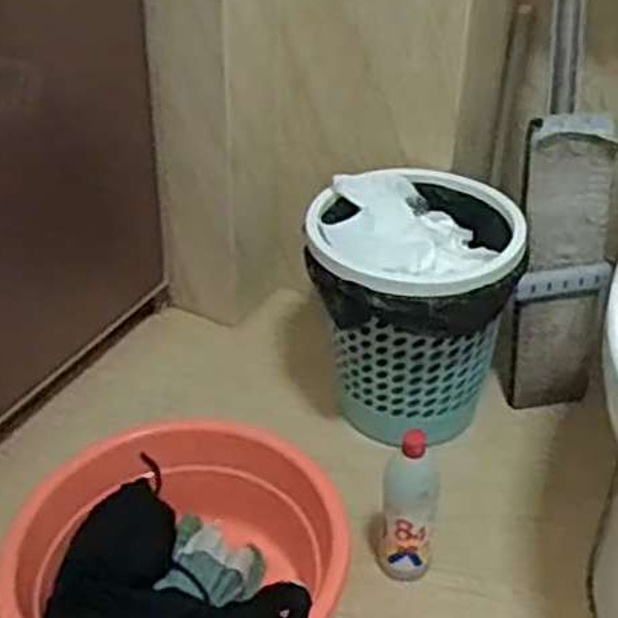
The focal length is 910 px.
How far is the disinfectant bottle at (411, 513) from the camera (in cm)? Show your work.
Edges: (416, 428), (402, 580)
True size ≈ 16.8 cm
Size in the image = √((416 - 402)² + (580 - 428)²) = 153 px
Distance = focal length · true size / size in the image = 910 · 16.8 / 153 = 99.9 cm
